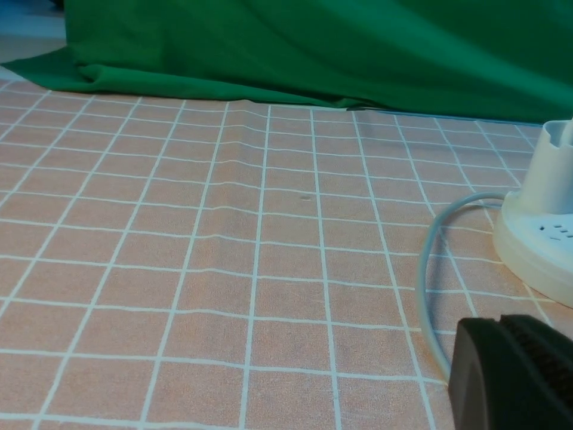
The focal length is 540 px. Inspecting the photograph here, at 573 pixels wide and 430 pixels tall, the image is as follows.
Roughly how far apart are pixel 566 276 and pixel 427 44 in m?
0.308

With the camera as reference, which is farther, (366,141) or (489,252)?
(366,141)

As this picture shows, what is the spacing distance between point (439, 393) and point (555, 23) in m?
0.440

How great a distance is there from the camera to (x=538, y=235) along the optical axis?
363 millimetres

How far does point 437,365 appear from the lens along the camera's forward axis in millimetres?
293

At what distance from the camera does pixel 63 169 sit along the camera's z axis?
0.428 metres

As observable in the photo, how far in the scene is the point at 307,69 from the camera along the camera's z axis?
1.901 ft

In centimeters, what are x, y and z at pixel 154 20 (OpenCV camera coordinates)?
(-13.1, -19.3, 54.0)

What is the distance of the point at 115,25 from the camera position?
0.540 m

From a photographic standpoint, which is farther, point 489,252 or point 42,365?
point 489,252

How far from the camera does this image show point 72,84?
55.2cm

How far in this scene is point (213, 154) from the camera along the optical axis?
474 millimetres

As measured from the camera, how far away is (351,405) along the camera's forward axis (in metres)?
0.267

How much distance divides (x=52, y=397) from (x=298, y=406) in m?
0.117

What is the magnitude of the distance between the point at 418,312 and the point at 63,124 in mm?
354

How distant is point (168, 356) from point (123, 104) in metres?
0.332

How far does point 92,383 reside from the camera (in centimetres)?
26.6

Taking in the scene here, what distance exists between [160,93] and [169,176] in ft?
0.530

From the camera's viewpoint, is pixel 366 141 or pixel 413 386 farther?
pixel 366 141

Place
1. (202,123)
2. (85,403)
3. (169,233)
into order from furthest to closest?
(202,123), (169,233), (85,403)

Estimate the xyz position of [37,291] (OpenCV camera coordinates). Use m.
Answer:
(-0.144, 0.045, 0.315)

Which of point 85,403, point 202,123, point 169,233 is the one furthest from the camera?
point 202,123

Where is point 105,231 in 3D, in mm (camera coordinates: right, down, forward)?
(-123, 11, 367)
